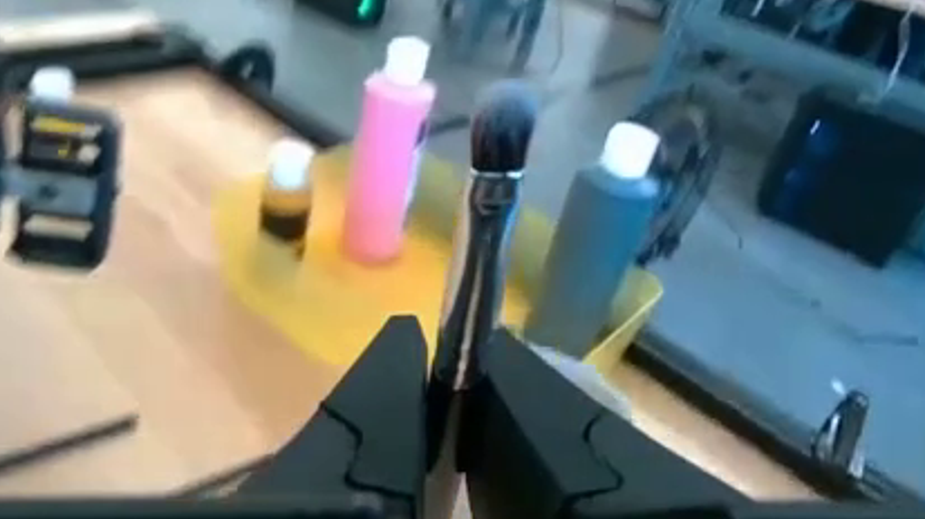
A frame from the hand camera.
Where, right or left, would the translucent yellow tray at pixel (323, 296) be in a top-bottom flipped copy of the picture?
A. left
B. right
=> A. left
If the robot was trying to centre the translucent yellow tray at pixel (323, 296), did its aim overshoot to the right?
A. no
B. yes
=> B. yes
